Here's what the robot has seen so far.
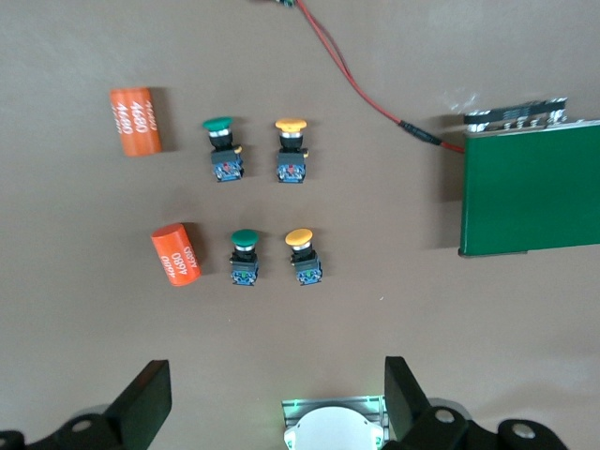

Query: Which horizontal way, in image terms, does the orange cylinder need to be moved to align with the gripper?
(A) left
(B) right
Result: (B) right
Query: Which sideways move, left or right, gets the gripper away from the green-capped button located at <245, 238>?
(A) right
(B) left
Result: (A) right
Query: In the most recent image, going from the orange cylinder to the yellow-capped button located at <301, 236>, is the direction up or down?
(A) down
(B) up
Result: (A) down
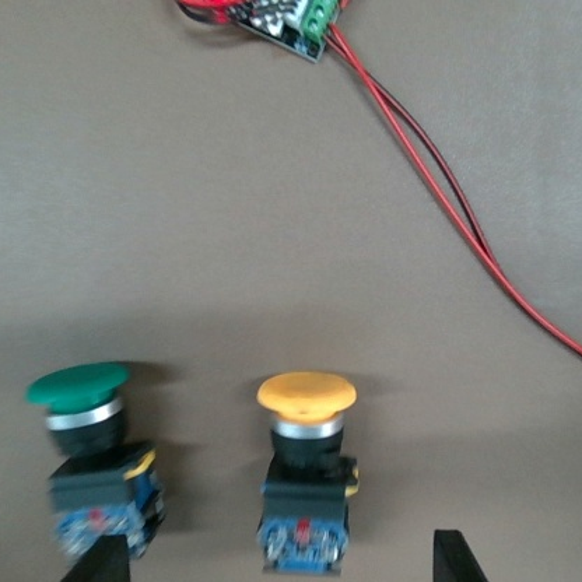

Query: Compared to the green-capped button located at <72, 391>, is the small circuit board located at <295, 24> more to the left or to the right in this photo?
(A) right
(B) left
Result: (A) right
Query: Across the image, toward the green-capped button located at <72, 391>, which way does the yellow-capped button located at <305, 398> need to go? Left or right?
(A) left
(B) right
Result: (A) left
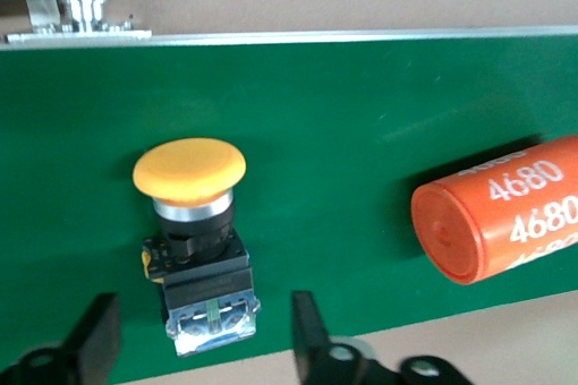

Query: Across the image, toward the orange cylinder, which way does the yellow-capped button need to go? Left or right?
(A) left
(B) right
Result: (B) right
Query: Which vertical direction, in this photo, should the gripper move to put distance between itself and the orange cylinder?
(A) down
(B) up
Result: (A) down
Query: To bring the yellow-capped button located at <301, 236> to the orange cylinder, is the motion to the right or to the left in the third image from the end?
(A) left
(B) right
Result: (A) left
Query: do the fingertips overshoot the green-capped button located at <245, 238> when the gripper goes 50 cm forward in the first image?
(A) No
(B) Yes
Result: (B) Yes
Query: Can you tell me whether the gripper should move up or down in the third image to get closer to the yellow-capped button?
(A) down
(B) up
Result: (B) up
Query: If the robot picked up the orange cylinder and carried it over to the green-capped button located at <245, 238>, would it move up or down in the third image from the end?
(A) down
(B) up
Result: (A) down
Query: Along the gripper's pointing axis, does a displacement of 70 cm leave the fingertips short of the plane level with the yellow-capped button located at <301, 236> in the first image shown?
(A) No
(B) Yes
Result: (A) No
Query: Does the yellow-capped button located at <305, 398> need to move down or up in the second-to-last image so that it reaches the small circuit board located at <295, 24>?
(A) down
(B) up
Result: (B) up
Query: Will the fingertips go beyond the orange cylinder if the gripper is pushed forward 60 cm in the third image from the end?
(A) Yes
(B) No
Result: (A) Yes
